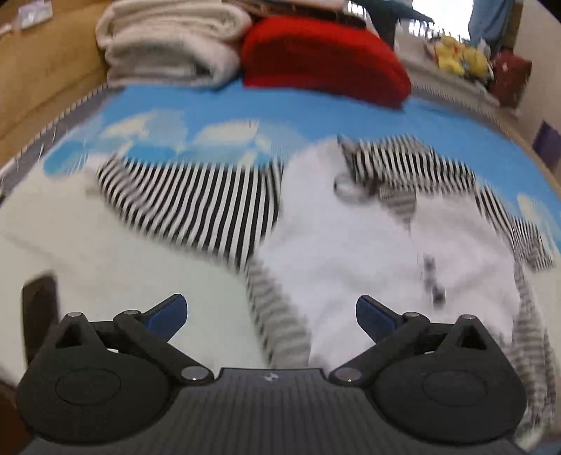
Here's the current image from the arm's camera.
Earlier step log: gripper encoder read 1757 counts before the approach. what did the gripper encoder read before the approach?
1757 counts
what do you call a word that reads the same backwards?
A palindrome
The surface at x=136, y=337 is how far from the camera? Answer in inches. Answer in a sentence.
I'd estimate 2.9 inches.
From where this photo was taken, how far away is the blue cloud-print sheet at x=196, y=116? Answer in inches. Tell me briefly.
About 24.8 inches from the camera.
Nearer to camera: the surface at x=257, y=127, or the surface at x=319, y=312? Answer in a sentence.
That would be the surface at x=319, y=312.
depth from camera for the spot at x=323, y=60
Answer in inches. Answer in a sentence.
Its depth is about 27.1 inches.
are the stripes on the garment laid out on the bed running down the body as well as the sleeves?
No, the body's middle is plain white
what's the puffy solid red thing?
It looks like a red pillow or cushion.
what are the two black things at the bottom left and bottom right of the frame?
They're the gripper's fingers.
